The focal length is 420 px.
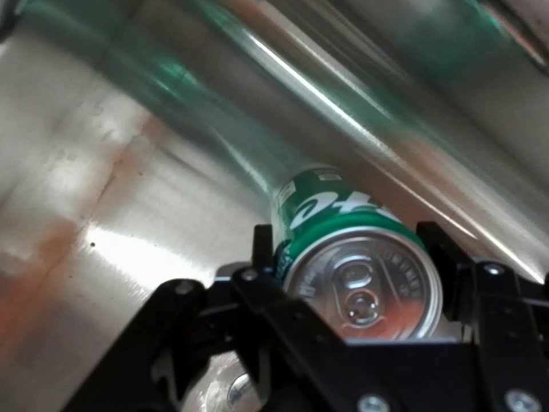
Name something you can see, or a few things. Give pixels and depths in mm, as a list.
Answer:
- can [357,280]: 140 mm
- basin floor [71,194]: 201 mm

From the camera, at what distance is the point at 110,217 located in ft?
0.69

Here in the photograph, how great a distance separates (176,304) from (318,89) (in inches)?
5.06

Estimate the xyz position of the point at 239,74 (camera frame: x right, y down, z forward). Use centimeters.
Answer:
(-1.6, -6.1, 19.4)

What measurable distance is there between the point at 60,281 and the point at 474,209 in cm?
21.7

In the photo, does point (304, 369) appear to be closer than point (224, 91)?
Yes

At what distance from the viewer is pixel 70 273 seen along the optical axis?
0.22 meters

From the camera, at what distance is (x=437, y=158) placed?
8.18 inches

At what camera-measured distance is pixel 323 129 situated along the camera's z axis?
20.5cm

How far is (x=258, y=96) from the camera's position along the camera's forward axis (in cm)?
19.8

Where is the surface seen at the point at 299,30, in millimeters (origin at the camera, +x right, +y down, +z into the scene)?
(11, -76, 183)

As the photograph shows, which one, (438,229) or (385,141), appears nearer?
(438,229)

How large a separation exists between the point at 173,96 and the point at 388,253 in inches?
4.80

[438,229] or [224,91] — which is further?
[224,91]

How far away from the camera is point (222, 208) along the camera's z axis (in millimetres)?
216

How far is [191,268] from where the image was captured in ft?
0.73

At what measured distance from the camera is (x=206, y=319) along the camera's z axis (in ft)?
0.37

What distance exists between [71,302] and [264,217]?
112 mm
